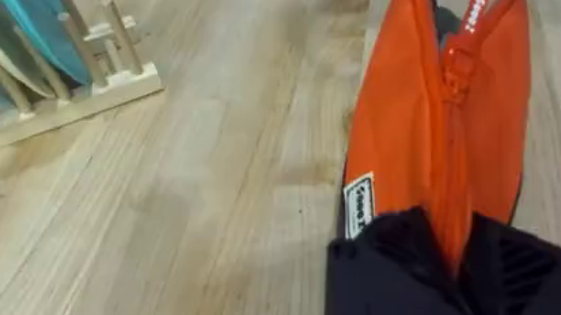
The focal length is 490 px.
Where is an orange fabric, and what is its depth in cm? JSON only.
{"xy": [439, 112], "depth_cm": 19.8}
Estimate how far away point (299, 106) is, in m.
0.345
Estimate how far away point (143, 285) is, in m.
0.268
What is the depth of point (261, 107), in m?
0.346
